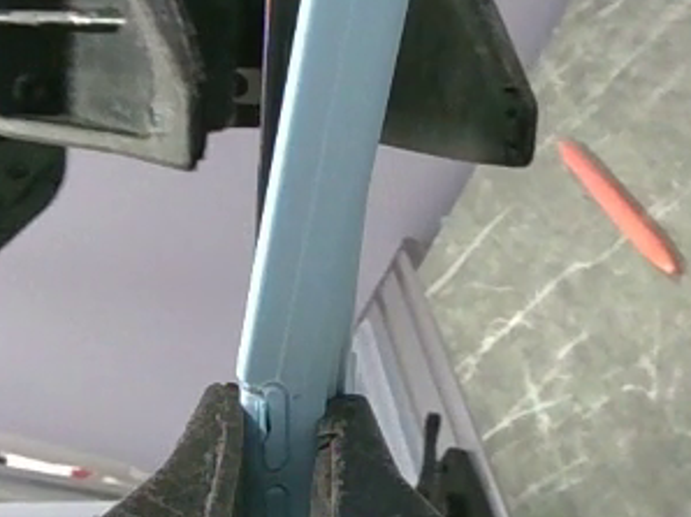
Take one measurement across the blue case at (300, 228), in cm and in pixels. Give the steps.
True size: about 1.3 cm
Endpoints: (261, 222), (362, 238)
Apparent size = sqrt((362 - 261)^2 + (238 - 222)^2) = 102 px
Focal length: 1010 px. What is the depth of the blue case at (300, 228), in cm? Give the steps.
Depth = focal length * true size / apparent size = 1010 * 1.3 / 102 = 12.9 cm
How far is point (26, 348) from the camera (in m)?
0.774
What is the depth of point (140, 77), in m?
0.179
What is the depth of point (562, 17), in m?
0.659
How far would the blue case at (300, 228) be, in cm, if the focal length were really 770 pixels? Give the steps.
Depth = focal length * true size / apparent size = 770 * 1.3 / 102 = 9.8 cm
